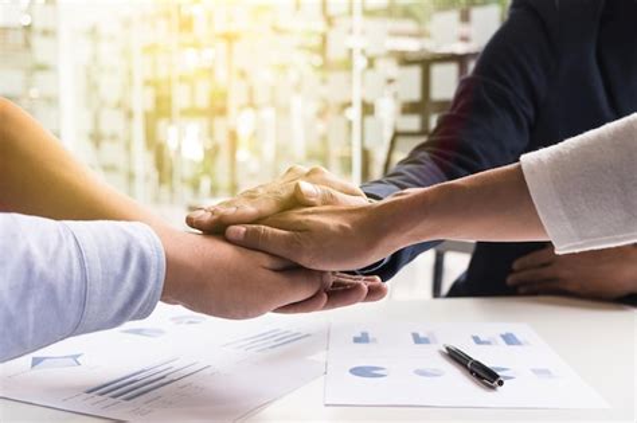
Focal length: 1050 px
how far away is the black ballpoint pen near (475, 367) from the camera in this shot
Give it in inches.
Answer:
42.2
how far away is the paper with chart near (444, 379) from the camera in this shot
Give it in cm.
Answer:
105.6
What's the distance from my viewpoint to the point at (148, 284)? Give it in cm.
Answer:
98.9
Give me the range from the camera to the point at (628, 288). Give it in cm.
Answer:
143.0
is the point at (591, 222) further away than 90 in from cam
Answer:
nope
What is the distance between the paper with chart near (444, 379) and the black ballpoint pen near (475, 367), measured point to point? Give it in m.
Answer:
0.039
